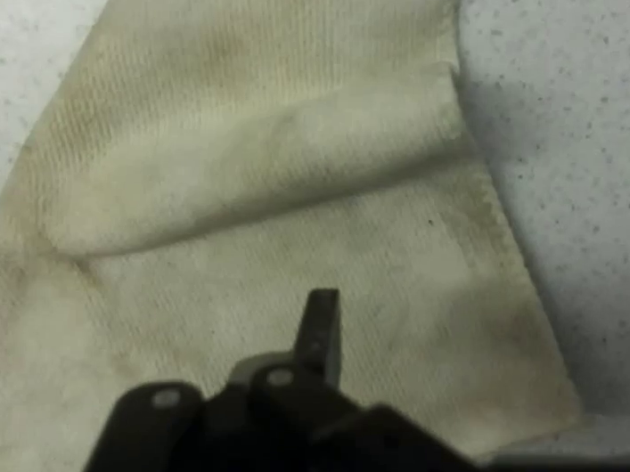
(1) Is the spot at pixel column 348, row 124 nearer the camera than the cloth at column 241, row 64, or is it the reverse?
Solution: The spot at pixel column 348, row 124
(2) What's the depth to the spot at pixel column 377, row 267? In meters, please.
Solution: 0.225 meters
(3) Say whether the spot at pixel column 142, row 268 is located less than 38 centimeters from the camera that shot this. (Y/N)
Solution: Y
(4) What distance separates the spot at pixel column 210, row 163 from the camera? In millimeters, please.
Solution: 203 millimeters
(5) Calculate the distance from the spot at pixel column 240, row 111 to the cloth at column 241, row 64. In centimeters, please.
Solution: 1.5 centimeters
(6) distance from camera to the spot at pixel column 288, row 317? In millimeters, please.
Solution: 231 millimeters
